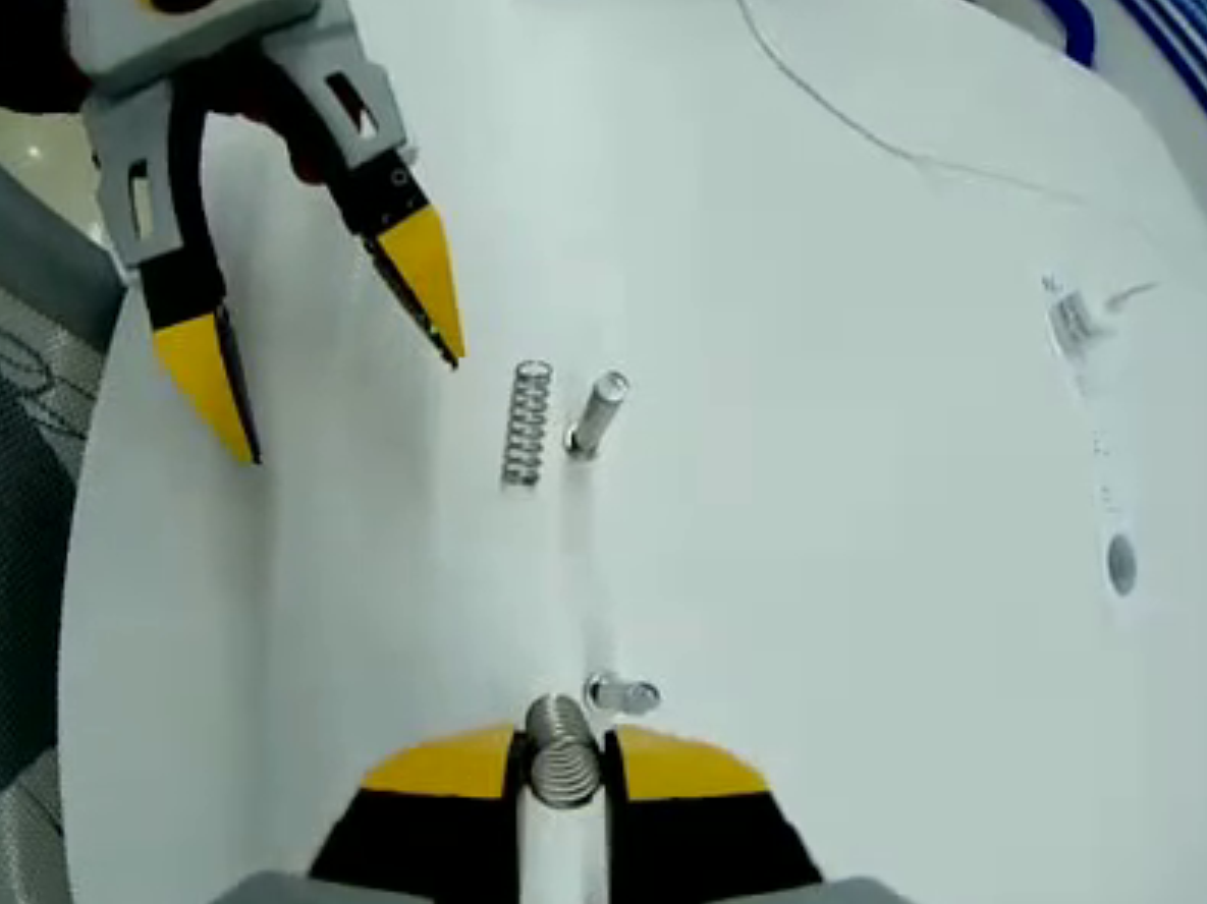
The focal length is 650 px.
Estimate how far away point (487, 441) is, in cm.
27.1
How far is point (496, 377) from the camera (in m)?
0.28
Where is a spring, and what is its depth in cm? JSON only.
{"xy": [533, 377], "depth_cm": 28.1}
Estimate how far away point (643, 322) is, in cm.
30.4
